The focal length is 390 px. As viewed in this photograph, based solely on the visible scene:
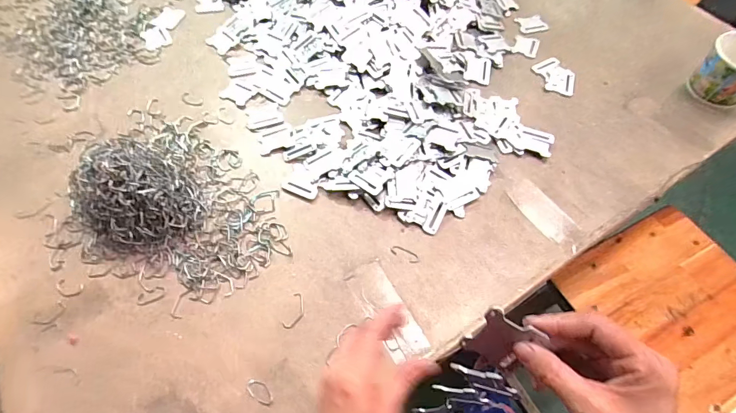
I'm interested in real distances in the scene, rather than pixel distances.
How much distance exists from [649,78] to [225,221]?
0.69 metres

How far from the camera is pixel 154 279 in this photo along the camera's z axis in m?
0.47

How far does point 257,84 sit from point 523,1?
52.5cm

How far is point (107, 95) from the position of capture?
629mm

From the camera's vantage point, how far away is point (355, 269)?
1.578 ft

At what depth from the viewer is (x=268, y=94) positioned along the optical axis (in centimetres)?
62.4

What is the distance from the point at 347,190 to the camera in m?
0.53

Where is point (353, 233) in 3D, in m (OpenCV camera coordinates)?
(-0.018, 0.035, 0.505)

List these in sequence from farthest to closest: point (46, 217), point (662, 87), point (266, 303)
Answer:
point (662, 87)
point (46, 217)
point (266, 303)

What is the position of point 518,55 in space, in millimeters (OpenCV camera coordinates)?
(256, -258, 664)

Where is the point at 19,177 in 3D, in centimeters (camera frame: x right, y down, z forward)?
(-48.4, -4.0, 54.1)

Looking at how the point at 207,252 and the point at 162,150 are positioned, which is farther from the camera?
the point at 162,150

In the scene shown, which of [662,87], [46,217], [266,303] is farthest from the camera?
[662,87]

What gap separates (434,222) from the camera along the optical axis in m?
0.51

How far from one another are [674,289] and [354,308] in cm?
54.2

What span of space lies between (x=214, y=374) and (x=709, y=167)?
1.91 m

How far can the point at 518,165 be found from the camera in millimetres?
550

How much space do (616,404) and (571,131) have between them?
0.45 meters

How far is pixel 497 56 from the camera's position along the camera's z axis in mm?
654

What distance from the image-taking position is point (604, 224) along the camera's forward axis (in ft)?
1.65

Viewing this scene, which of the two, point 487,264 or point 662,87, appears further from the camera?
point 662,87

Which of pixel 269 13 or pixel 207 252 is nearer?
pixel 207 252

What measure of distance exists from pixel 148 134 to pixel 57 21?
35.7 cm
